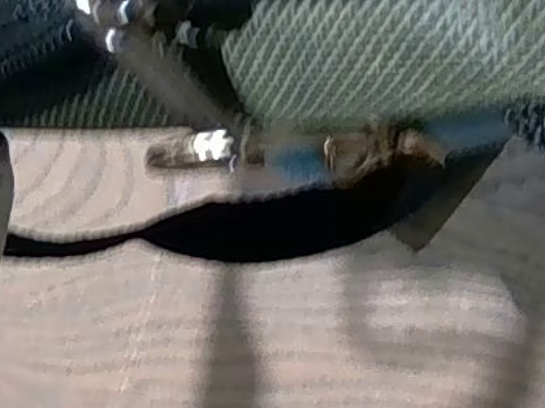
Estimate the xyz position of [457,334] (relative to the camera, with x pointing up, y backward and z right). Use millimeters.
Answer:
(-38, -243, 53)

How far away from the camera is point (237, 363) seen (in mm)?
293

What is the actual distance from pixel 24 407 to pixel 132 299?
0.312 ft

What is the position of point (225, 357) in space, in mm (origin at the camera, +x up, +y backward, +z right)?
(-55, -295, -17)

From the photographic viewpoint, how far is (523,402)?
0.771ft

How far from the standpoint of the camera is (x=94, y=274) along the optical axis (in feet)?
1.077

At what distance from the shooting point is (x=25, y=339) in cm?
36.1

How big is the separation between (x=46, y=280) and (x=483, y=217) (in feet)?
0.633

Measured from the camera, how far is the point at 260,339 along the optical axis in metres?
0.285

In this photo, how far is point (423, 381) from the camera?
0.252m

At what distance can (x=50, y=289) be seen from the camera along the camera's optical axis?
0.345 m

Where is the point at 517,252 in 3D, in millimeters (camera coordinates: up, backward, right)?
(-14, -228, 66)

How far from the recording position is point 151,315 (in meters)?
0.313

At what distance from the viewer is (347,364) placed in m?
0.266
